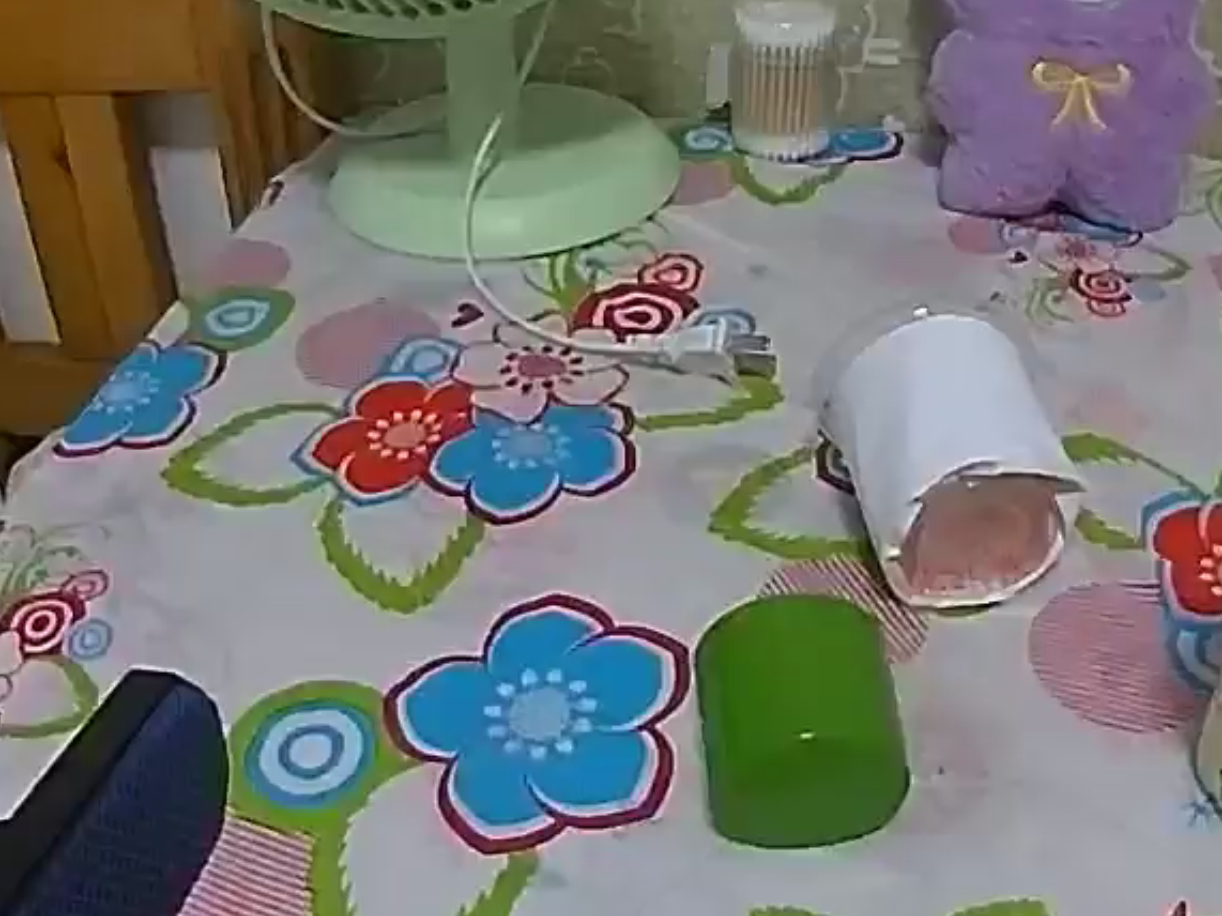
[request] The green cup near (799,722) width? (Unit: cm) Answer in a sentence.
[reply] The green cup near (799,722) measures 4.8 centimetres across.
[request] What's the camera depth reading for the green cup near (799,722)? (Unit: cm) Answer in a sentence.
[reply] From where the picture was taken, the green cup near (799,722) is about 30.1 centimetres away.
